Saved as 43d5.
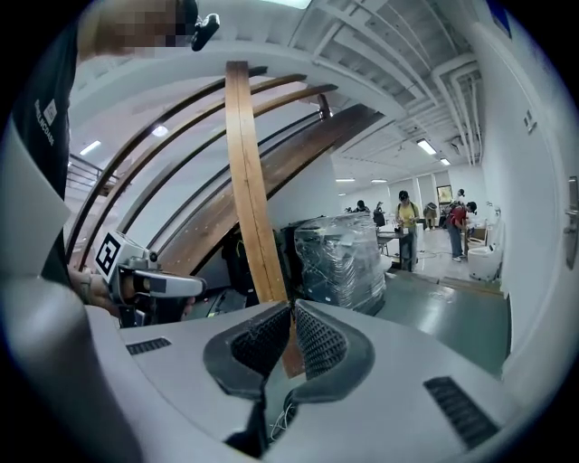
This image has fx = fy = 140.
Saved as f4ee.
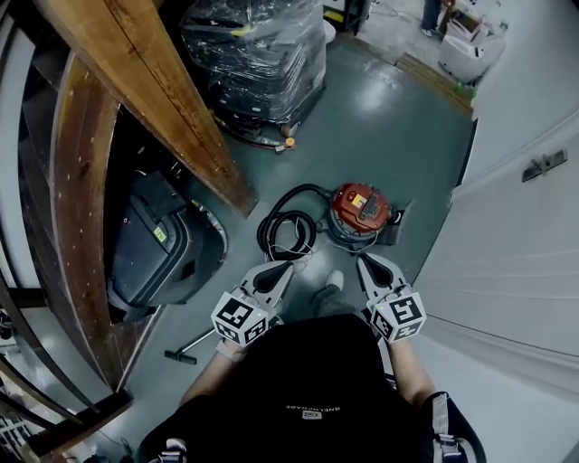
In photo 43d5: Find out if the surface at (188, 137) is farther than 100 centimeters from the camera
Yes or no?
No.
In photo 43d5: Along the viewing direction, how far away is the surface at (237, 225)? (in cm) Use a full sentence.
The camera depth at the surface at (237, 225) is 79.6 centimeters.
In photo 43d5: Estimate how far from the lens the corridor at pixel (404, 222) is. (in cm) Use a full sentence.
The camera sees the corridor at pixel (404, 222) at a depth of 211.6 centimeters.
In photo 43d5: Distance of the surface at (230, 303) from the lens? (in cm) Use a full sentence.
Measured from the camera, the surface at (230, 303) is 79.1 centimeters away.
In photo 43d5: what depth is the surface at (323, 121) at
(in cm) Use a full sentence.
The photo places the surface at (323, 121) at a depth of 98.0 centimeters.
